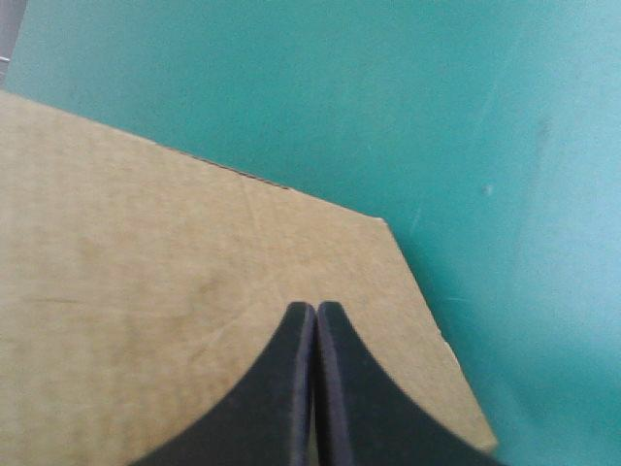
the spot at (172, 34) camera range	46.5 centimetres
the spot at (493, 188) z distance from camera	23.3 centimetres
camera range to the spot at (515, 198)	22.5 centimetres
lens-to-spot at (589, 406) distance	18.8 centimetres
